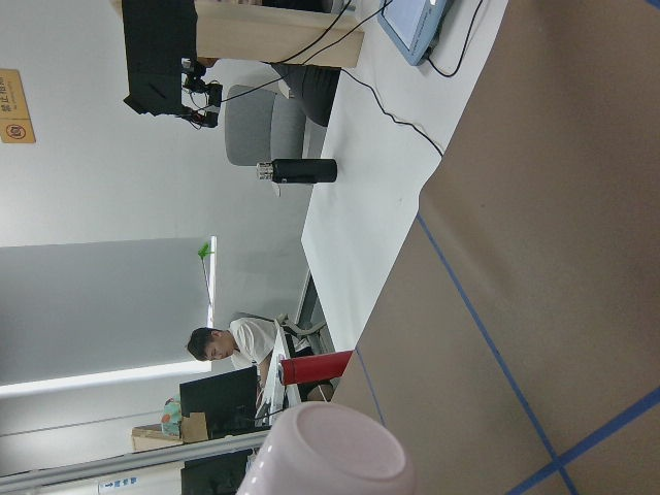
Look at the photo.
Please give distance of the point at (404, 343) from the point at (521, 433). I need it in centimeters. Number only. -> 28.7
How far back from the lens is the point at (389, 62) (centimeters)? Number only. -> 105.2
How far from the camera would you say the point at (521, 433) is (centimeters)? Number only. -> 57.2
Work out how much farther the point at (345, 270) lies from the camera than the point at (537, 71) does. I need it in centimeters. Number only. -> 85.0
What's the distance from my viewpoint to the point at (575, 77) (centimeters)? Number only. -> 46.8
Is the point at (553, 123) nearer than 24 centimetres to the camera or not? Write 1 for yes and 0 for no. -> 0
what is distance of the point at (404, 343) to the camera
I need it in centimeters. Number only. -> 83.5
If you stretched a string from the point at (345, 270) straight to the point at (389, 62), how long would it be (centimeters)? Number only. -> 57.5
